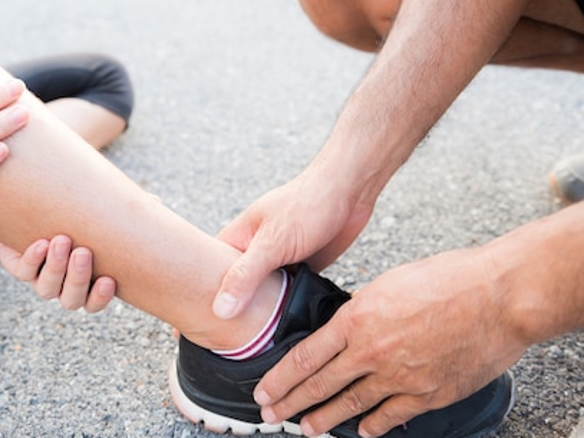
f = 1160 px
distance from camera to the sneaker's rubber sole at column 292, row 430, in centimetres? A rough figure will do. Maybe 89 centimetres.
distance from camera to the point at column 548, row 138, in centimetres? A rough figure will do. Maybe 131 centimetres.
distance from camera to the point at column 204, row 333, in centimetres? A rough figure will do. Maybe 87 centimetres.
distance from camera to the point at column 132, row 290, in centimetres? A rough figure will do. Maybe 86 centimetres.
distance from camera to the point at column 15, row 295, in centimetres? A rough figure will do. Maybe 107 centimetres.
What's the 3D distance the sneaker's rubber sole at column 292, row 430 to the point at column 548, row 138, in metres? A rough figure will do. It comes to 0.56 metres.
